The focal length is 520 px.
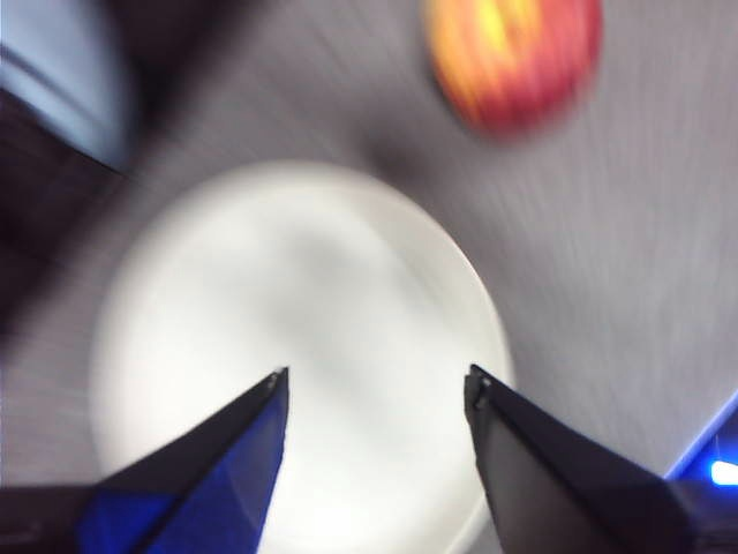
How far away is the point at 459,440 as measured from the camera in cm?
24.9

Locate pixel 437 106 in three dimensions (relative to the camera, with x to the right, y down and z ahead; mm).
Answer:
(33, -95, 290)

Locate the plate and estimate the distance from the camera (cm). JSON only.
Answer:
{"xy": [301, 346], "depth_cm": 27.7}

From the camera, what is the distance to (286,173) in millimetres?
305

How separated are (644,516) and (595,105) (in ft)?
0.806

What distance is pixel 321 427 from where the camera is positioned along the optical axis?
268 mm

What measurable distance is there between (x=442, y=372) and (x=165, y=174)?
0.689 ft

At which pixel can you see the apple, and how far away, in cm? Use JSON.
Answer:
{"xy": [513, 53], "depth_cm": 20.5}

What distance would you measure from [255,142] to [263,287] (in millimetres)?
92

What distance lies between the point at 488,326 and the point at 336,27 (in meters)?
0.201

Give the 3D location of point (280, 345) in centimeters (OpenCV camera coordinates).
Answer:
(-5.2, 3.6, 28.0)

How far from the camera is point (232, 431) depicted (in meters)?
0.096

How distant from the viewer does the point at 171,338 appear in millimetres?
292

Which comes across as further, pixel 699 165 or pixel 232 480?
pixel 699 165

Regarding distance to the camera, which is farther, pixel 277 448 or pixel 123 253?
pixel 123 253

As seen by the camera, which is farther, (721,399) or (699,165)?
(699,165)

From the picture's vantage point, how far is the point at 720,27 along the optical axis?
0.254 meters

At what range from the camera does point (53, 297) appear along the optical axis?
32.7 cm

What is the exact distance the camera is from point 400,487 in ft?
0.831
